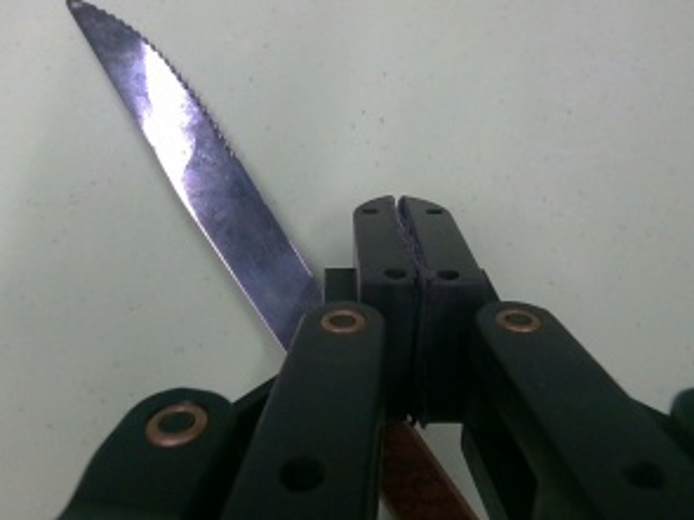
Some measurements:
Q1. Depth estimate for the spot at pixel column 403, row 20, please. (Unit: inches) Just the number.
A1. 5.0

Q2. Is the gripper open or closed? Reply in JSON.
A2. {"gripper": "closed"}

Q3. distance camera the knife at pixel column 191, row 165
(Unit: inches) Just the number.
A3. 4.6

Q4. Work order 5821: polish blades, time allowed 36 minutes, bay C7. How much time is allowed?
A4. The time allowed is 36 minutes.

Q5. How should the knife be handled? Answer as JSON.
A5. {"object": "knife", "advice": "Grip it by the handle and keep the serrated edge away from people."}

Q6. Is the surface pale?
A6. Yes, the surface is pale.

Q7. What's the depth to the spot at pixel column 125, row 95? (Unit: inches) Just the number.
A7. 4.7

